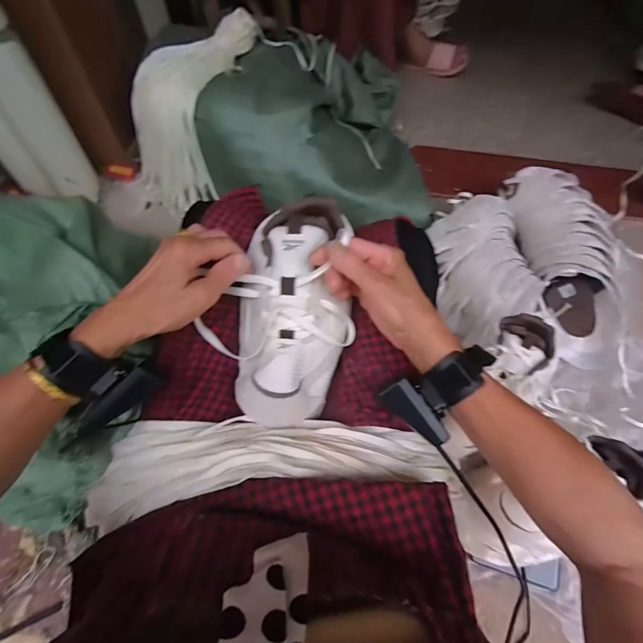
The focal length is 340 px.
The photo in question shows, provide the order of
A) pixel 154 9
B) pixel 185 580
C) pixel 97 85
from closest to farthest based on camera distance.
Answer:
pixel 185 580
pixel 97 85
pixel 154 9

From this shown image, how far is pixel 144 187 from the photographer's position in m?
0.950

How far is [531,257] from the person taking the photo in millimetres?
826

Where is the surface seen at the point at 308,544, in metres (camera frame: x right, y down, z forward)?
(-0.009, 0.154, 0.238)

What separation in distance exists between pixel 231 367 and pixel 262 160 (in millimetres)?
530

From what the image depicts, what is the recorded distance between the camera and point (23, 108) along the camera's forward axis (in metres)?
0.823

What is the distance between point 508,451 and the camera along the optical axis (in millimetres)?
279

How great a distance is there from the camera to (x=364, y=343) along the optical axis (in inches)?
15.00

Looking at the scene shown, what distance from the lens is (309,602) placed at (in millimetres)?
197

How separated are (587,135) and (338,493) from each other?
4.796 feet

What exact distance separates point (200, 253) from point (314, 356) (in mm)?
152

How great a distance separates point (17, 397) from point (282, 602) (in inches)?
9.20

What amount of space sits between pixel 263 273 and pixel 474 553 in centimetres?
64.9

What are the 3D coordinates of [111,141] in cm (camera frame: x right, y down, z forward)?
(-58.8, -50.5, 96.6)

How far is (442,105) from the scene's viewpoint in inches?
49.35

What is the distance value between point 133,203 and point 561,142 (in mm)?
1326

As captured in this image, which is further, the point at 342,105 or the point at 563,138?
the point at 563,138

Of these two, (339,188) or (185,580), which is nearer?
(185,580)

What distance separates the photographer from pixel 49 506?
0.670 m

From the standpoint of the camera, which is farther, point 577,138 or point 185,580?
point 577,138

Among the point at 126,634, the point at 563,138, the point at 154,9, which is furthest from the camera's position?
the point at 563,138

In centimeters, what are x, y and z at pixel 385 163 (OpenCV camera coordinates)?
(17.6, -43.3, 94.1)

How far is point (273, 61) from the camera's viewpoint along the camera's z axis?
769mm
